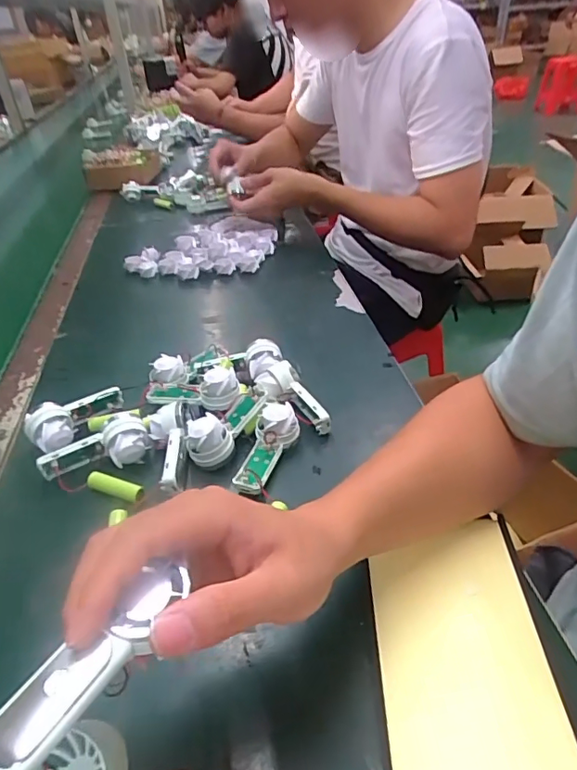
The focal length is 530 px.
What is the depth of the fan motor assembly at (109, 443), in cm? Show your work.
Edge pixels: (36, 465), (148, 432)
Physical span ≈ 10.4 cm
Apparent span = √((148 − 36)² + (465 − 432)²) = 117 px
Distance from the camera = focal length × physical span ÷ apparent span = 530 × 10.4 ÷ 117 = 47.1 cm
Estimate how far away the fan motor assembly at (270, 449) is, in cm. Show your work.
Edge pixels: (288, 402), (250, 496)
Physical span ≈ 8.8 cm
Apparent span = √((288 − 250)² + (496 − 402)²) = 101 px
Distance from the camera = focal length × physical span ÷ apparent span = 530 × 8.8 ÷ 101 = 46.2 cm
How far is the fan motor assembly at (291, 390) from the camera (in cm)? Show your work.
Edge pixels: (252, 342), (325, 435)
Physical span ≈ 11.8 cm
Apparent span = √((325 − 252)² + (435 − 342)²) = 118 px
Distance from the camera = focal length × physical span ÷ apparent span = 530 × 11.8 ÷ 118 = 53.0 cm
